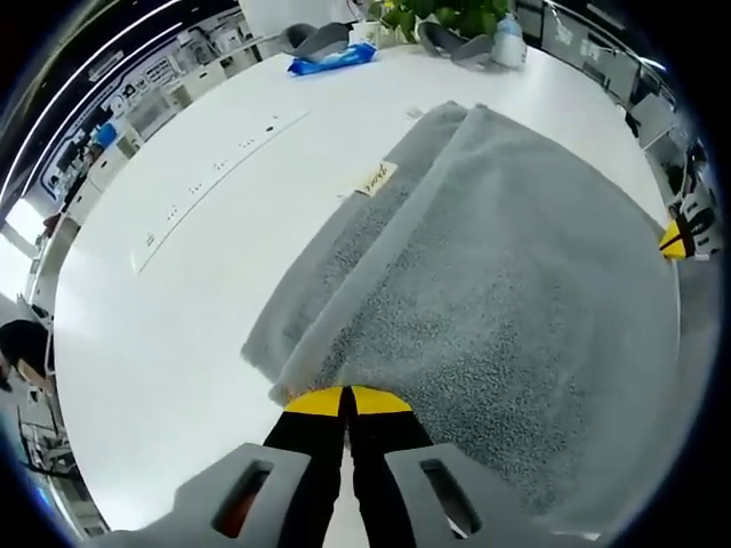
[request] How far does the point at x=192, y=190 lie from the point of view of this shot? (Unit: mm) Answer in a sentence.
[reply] The depth is 230 millimetres.
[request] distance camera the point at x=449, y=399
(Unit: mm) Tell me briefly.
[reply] Close to 103 millimetres.
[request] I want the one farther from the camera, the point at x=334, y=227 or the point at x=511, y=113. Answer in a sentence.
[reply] The point at x=511, y=113 lies farther out.
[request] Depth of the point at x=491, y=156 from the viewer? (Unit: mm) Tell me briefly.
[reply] Depth: 160 millimetres.
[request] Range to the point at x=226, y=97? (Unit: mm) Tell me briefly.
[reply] 389 millimetres from the camera.
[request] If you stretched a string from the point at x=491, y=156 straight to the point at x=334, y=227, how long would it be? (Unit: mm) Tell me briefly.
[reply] Close to 144 millimetres.
